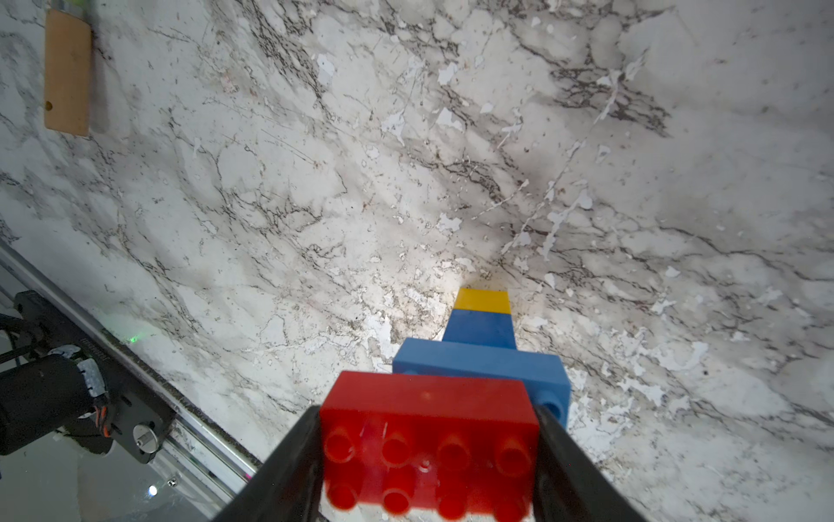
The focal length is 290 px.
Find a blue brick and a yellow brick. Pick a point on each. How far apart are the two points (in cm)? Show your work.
Blue brick: pixel (484, 329), depth ≈ 15.2 cm
Yellow brick: pixel (473, 299), depth ≈ 18.1 cm
Offset across the image ≈ 1.0 cm
Depth offset = 18.1 - 15.2 = 2.9 cm
Total distance = √(offset across the image² + depth offset²) = √(1.0² + 2.9²) = 3.1 cm
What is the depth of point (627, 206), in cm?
16.7
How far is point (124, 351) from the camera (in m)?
0.289
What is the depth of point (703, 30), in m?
0.146
